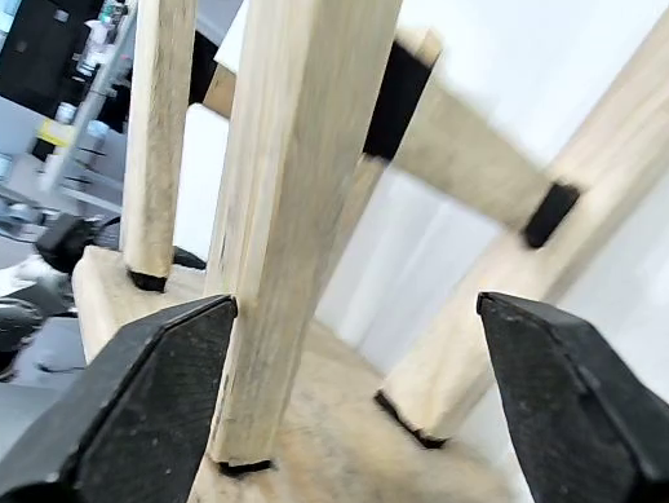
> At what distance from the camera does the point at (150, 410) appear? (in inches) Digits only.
2.5
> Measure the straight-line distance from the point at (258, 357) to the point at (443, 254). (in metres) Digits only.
0.140
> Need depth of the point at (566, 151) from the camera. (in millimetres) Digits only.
172
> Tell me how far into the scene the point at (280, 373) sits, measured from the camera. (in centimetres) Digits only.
10.5
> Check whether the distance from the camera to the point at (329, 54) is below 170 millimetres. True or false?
true
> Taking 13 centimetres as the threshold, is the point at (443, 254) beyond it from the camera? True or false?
true
